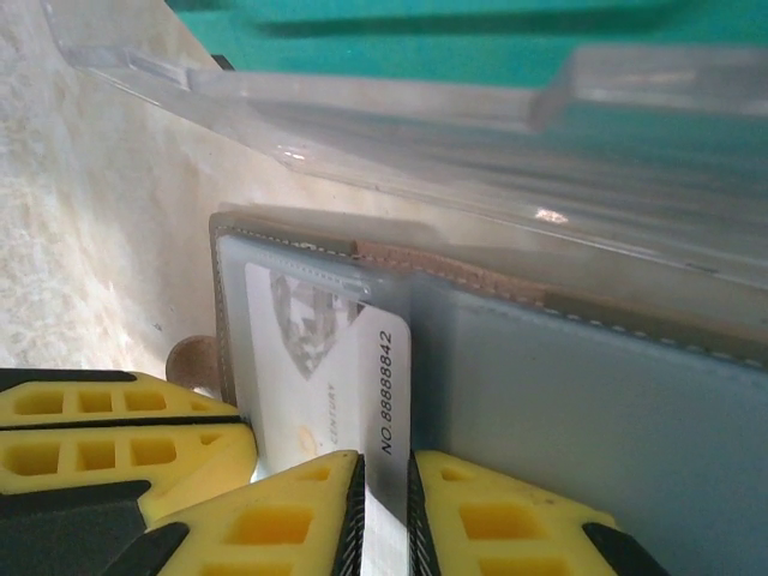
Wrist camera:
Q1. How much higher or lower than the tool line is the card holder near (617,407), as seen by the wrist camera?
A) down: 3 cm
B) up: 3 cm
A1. B

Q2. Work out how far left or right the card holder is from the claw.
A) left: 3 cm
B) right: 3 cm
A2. B

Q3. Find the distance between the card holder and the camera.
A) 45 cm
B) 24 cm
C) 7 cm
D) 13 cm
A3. C

